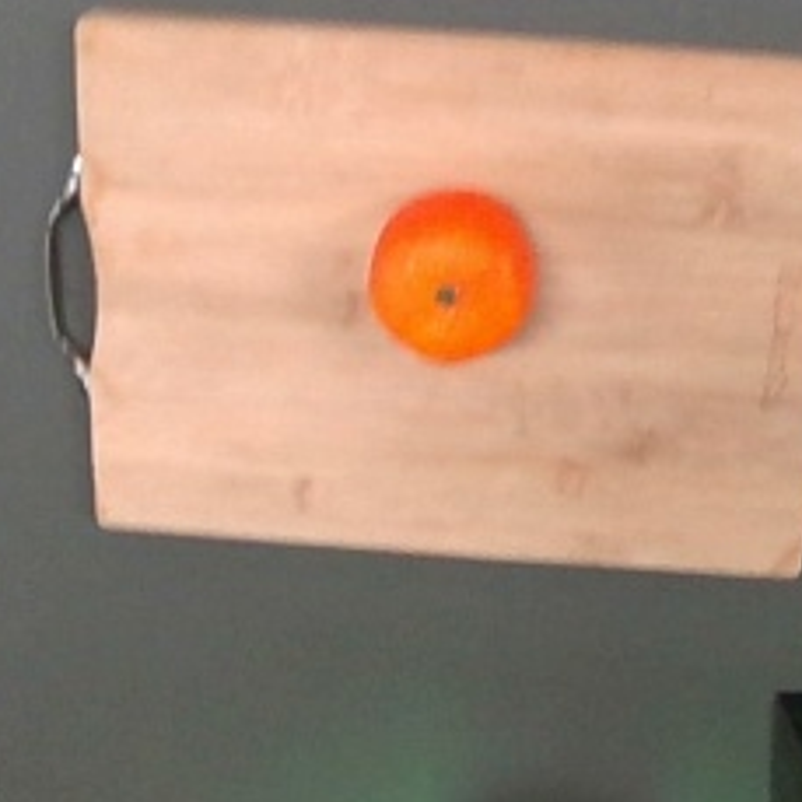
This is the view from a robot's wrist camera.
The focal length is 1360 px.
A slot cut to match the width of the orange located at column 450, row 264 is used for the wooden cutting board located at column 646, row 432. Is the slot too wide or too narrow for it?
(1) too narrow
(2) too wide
(1) too narrow
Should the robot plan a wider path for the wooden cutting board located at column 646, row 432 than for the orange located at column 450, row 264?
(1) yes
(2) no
(1) yes
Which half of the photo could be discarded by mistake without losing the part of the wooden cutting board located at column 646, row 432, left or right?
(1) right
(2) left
(2) left
